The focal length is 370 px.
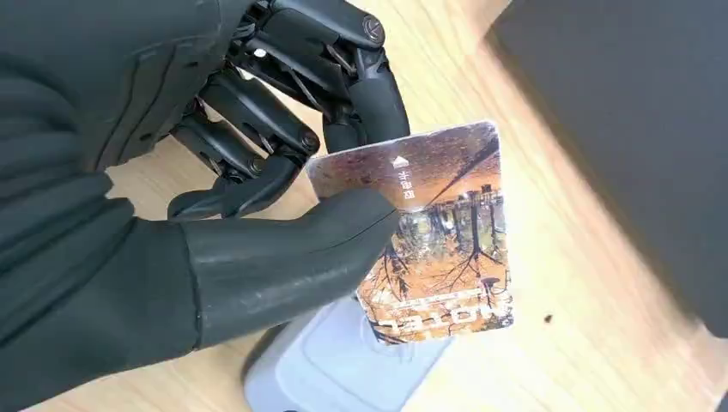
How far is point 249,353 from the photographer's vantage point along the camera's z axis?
21.4 cm

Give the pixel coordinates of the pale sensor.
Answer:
(326, 368)

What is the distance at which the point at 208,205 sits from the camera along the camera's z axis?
0.151 meters

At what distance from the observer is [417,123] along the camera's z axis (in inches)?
9.33

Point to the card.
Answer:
(438,249)

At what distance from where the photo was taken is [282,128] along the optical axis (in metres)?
0.157

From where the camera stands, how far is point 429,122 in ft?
0.789
